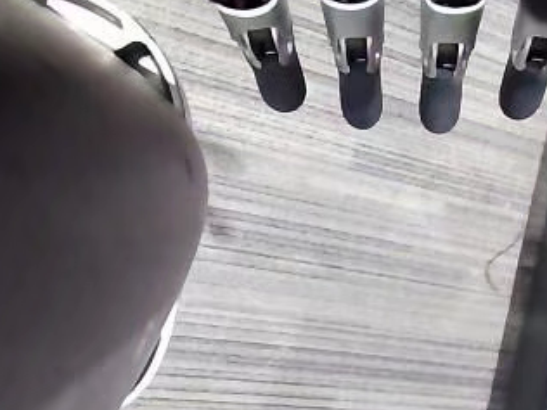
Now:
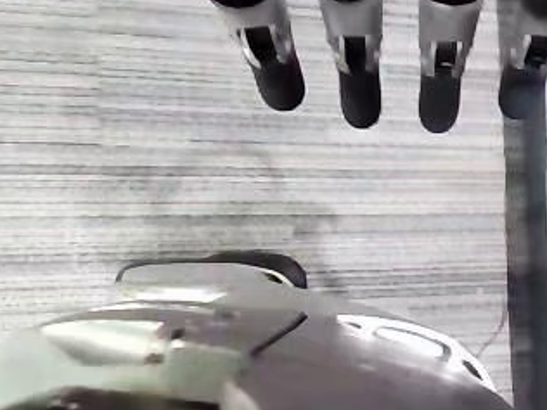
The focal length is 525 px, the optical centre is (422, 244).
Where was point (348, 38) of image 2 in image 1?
on the gripper
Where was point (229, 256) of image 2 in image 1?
hidden
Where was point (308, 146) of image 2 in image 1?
[397, 28]
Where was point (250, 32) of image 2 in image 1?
on the gripper
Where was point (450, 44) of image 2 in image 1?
on the gripper
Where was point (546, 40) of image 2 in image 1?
on the gripper
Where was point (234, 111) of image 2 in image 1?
out of view
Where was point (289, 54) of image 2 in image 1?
on the gripper
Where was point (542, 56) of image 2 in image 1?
on the gripper
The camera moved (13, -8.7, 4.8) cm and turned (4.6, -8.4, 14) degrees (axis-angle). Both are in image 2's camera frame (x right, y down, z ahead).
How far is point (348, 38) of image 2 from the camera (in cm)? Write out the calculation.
In image 1: it moves with the camera, so can't triangulate
Depth by eye ≈ 14.0 cm
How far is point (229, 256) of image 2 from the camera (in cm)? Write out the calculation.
In image 1: hidden, so can't triangulate
Depth by eye ≈ 54.2 cm
